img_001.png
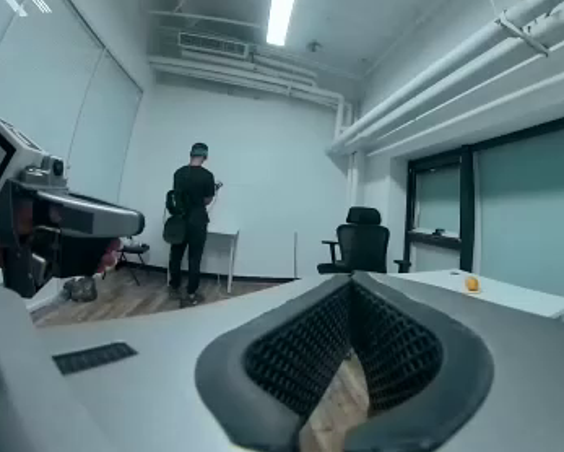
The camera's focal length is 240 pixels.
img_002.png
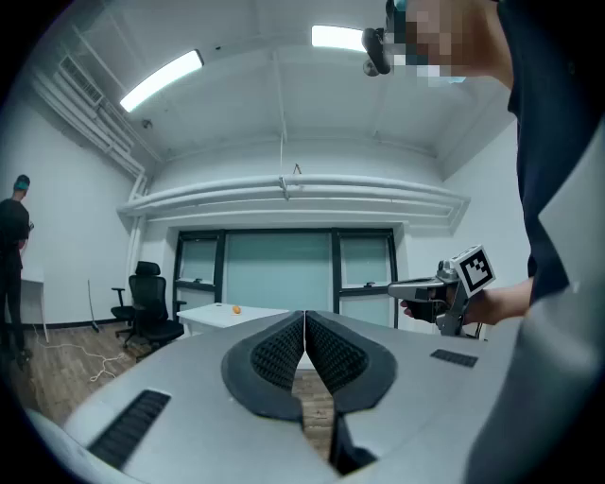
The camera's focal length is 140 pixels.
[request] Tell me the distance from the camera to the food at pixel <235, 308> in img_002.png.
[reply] 1.22 meters
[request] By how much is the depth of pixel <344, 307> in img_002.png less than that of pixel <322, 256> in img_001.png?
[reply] 1.97 meters
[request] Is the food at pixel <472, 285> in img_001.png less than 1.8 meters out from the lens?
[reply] yes
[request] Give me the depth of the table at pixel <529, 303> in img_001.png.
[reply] 0.79 meters
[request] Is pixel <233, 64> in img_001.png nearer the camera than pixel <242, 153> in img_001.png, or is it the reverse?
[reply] pixel <233, 64> in img_001.png
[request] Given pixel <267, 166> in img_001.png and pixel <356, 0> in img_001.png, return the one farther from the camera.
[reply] pixel <267, 166> in img_001.png
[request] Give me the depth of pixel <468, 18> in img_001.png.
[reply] 1.06 meters
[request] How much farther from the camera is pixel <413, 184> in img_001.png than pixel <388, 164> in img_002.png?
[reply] 0.73 meters
